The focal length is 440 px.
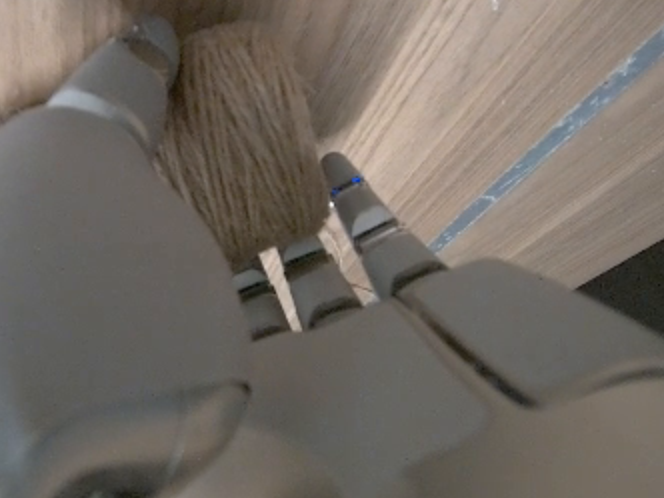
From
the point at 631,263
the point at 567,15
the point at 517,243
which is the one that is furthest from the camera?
the point at 631,263

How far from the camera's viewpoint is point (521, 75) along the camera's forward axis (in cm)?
22.9

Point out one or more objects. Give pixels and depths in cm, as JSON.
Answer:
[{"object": "spool", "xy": [243, 129], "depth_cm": 11.3}]

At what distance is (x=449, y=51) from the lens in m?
0.199

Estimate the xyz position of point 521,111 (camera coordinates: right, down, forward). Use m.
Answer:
(0.088, -0.064, 0.254)

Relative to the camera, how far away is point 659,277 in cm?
50.5

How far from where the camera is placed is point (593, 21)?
0.218m

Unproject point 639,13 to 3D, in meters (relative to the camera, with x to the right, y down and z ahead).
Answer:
(0.121, -0.091, 0.224)

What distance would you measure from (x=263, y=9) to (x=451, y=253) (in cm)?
26.7

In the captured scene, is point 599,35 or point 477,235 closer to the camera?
point 599,35

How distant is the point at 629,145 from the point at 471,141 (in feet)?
0.392

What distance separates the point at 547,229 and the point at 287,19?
0.302 m

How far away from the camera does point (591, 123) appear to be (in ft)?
0.943

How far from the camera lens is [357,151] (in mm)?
230

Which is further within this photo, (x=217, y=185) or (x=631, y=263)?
(x=631, y=263)

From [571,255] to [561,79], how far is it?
0.257 metres

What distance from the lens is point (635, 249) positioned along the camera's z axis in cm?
50.6

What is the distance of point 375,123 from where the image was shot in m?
0.219
